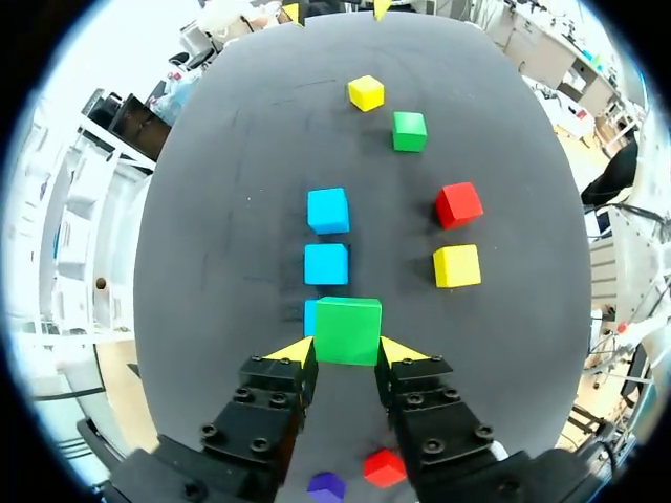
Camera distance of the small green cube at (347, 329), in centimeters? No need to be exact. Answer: 9
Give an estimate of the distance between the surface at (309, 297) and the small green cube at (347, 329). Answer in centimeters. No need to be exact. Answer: 11
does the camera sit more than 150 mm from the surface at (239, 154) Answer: yes
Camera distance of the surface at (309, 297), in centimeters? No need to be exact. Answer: 20
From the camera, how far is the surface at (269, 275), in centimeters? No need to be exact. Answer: 20
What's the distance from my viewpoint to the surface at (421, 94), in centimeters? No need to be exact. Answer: 22
